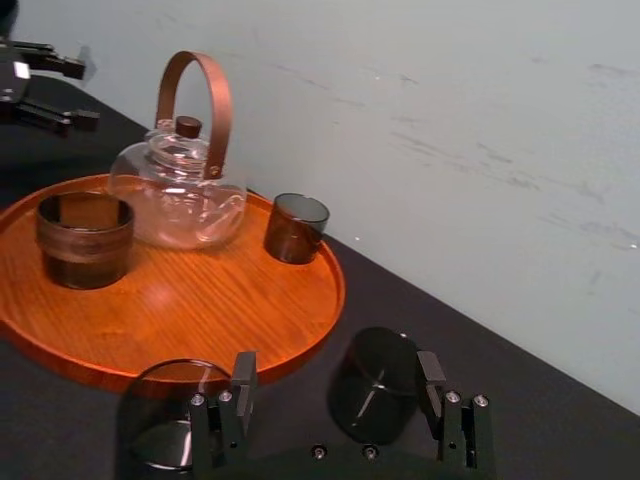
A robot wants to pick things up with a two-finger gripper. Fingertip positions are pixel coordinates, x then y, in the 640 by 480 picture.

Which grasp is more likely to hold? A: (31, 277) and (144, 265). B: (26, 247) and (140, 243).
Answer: B

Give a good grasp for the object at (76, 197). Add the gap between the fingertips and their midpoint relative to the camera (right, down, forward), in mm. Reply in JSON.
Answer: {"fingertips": [[22, 238], [143, 240]], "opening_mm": 90, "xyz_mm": [-202, -5, 336]}

